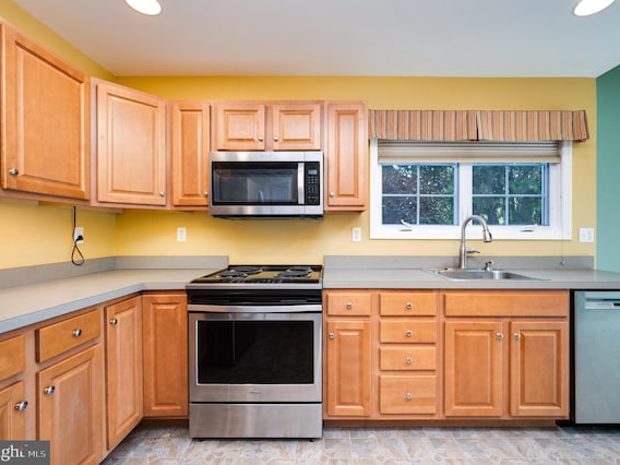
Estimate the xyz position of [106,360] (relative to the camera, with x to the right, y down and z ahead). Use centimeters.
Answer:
(-102, 64, 165)

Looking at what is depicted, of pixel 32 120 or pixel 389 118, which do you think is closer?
pixel 32 120

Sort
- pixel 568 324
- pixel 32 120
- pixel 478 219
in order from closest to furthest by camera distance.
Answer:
pixel 32 120, pixel 568 324, pixel 478 219

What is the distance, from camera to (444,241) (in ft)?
8.00

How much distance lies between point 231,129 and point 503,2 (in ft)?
5.64

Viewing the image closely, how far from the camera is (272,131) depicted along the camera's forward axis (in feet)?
7.13

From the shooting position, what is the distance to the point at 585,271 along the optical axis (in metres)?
2.26

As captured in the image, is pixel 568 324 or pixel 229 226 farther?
pixel 229 226

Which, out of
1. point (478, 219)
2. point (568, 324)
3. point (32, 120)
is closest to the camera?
point (32, 120)

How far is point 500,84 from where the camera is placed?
2397 millimetres

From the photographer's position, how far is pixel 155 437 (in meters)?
1.96

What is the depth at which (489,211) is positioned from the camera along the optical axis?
2491 mm

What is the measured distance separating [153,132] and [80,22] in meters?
0.68

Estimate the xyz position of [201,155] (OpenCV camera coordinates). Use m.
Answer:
(-0.73, -0.52, 2.20)

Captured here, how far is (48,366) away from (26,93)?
1.19m

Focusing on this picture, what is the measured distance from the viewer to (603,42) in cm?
194

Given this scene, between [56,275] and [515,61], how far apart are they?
3326mm

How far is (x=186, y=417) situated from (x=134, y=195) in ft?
4.57

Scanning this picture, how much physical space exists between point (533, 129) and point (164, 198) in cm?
268

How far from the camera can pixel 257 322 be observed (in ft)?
6.09

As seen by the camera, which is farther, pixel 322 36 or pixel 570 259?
pixel 570 259

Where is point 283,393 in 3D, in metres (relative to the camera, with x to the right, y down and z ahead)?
(-0.15, 0.93, 1.86)

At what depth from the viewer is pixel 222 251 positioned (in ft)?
8.31
